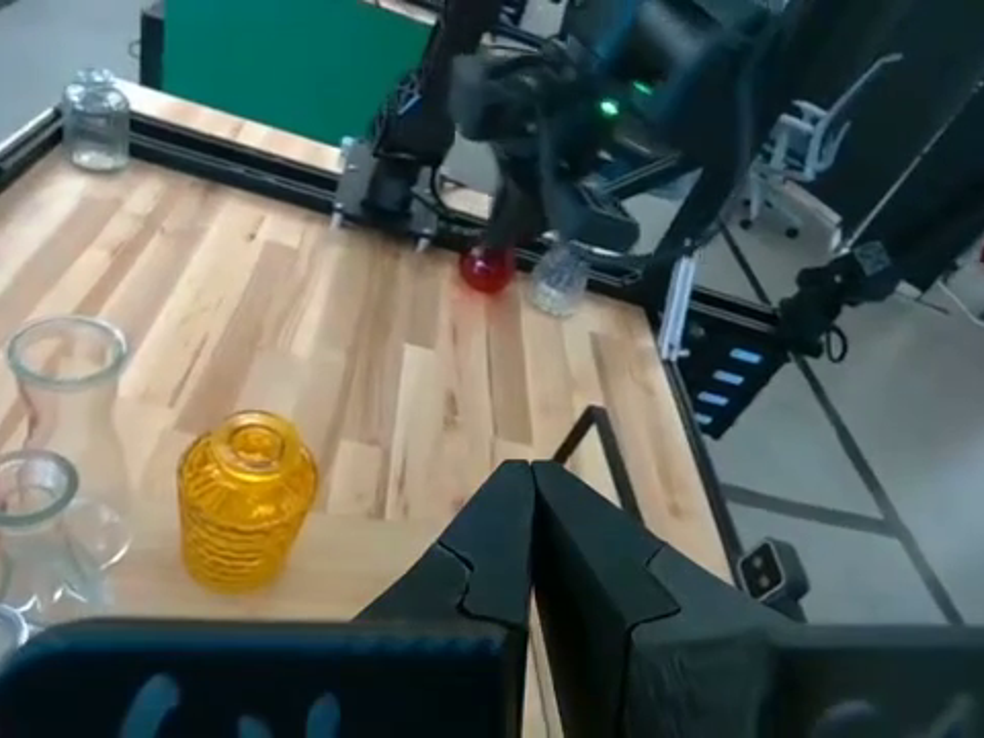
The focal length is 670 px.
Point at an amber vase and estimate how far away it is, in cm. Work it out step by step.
Position in the image: (247, 464)
Edges: (179, 502), (312, 502)
Apparent span = 312 - 179 = 133 px
Physical span: about 6.7 cm
Depth = focal length * physical span / apparent span = 670 * 6.7 / 133 = 33.8 cm
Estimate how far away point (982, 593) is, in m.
2.093
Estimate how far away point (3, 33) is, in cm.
266.6
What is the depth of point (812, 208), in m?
3.721
